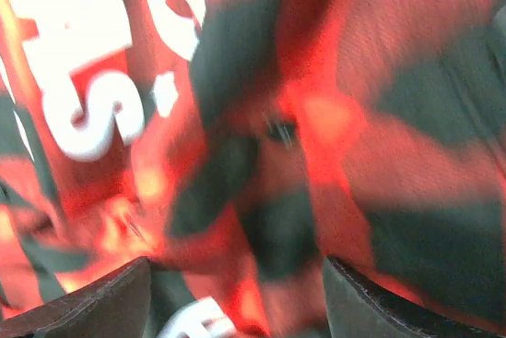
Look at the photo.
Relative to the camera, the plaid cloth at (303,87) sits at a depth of 4.5 inches.
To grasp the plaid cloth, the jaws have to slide right.
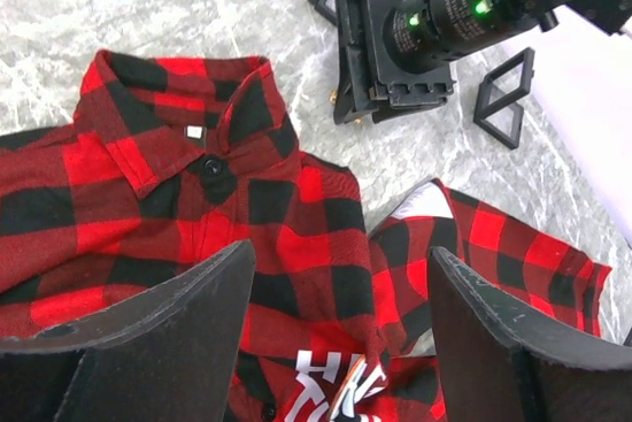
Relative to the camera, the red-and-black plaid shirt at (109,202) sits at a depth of 11.5 inches.
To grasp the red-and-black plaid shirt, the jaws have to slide left.
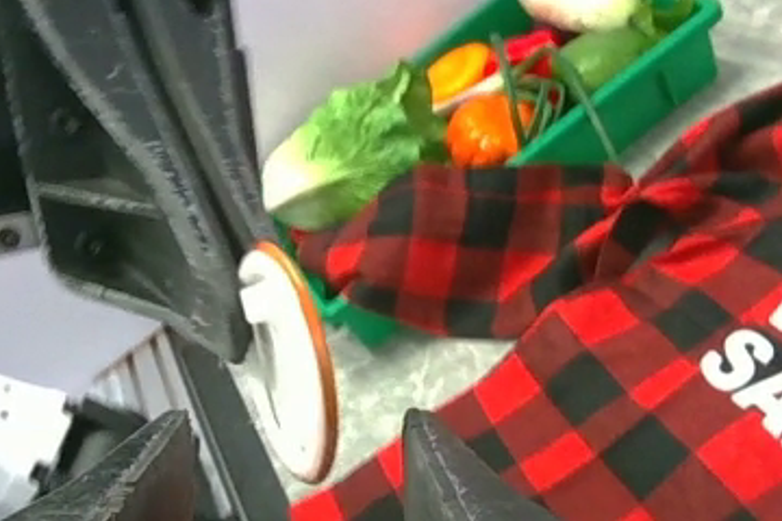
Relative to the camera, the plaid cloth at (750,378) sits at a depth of 17.8 inches.
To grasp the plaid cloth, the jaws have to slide right.
